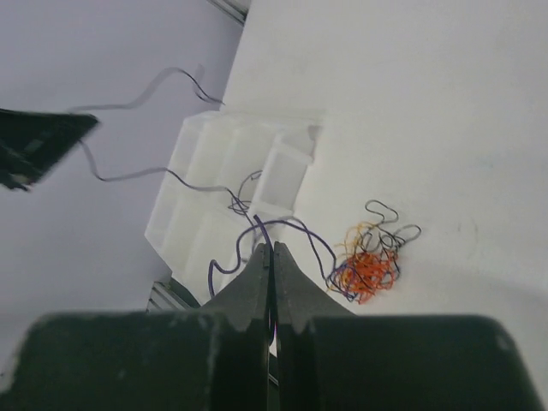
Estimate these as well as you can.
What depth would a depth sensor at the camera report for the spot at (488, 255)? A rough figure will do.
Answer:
I'd estimate 32 cm.
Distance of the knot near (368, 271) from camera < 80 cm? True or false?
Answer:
true
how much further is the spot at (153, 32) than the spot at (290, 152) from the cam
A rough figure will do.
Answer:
About 26 cm.
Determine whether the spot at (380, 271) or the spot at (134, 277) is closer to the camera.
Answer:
The spot at (380, 271).
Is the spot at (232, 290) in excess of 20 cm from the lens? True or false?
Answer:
false
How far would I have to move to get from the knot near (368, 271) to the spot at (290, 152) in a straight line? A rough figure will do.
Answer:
20 cm or so.
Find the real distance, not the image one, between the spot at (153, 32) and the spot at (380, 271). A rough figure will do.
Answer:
Estimated: 72 cm.
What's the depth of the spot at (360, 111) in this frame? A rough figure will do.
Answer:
48 cm or so.
